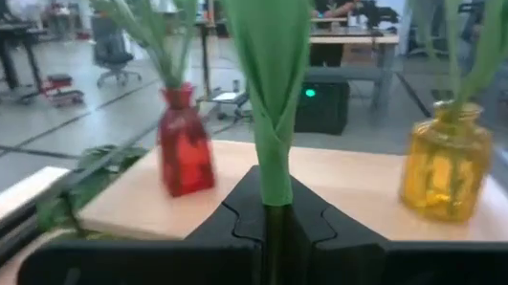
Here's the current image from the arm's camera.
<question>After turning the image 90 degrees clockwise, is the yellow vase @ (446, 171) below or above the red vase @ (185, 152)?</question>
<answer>below</answer>
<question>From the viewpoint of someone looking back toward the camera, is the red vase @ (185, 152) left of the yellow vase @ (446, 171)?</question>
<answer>no</answer>
